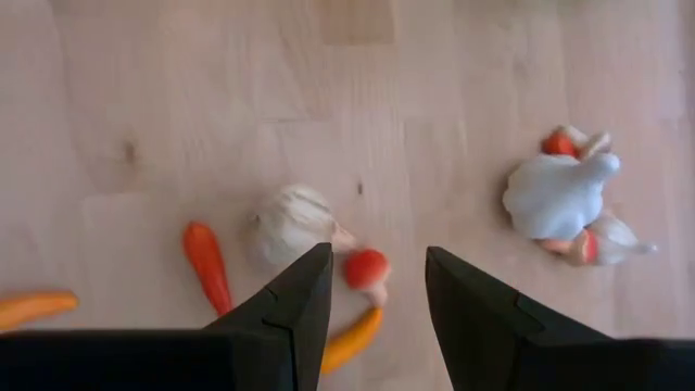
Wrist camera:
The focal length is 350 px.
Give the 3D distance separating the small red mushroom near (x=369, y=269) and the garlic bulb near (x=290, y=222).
6.0 cm.

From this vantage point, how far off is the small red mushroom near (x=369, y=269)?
20.4 cm.

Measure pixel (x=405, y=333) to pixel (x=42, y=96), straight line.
24.4 cm.

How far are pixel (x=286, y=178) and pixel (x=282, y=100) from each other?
4.7 cm.

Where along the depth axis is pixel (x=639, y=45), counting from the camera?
29.3 cm.

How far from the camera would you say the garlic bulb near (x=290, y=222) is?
17.1 cm.

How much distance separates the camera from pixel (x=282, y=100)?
21.2 cm.

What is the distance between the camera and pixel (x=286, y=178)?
21.2 cm.

